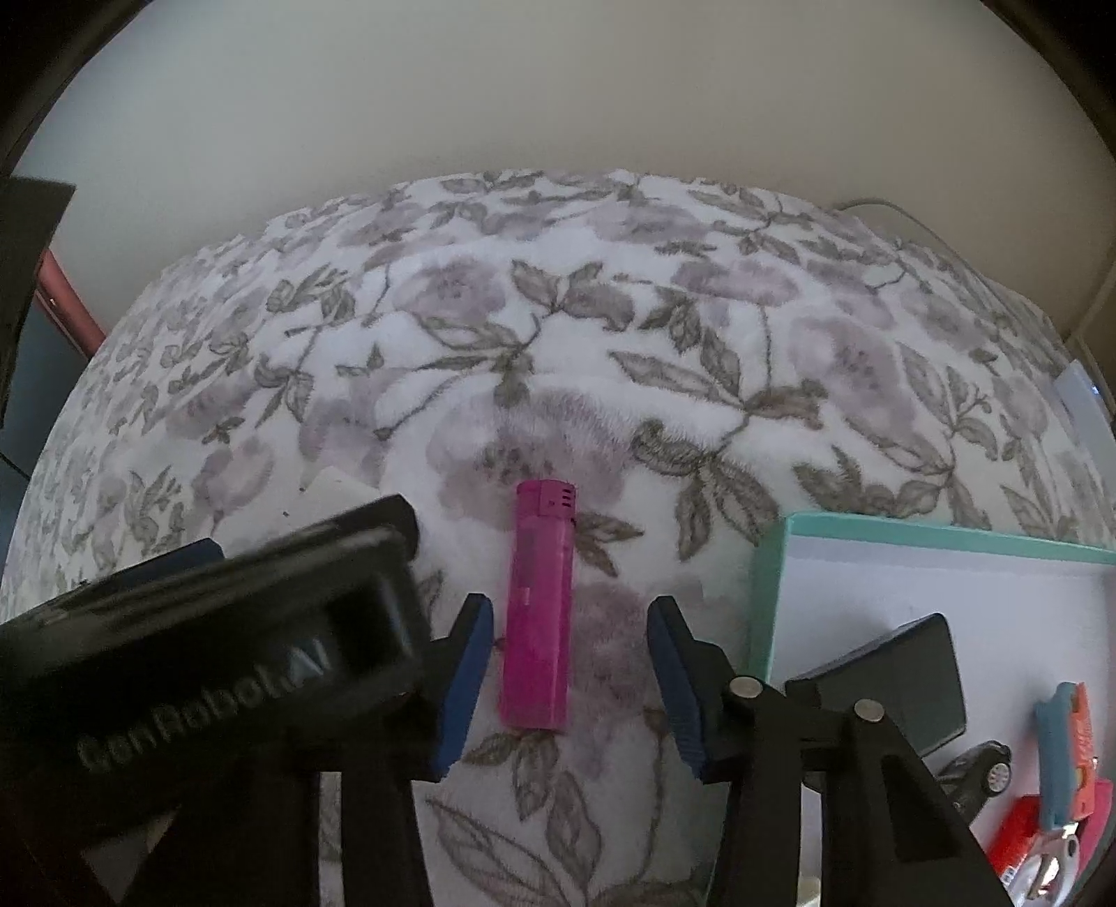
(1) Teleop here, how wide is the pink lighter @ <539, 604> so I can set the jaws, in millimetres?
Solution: 20 millimetres
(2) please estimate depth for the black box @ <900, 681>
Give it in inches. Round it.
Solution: 3 inches
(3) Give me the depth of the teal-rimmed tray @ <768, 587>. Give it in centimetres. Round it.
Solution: 11 centimetres
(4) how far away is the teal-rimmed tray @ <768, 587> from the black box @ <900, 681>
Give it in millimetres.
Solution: 52 millimetres
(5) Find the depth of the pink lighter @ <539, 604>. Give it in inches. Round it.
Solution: 5 inches
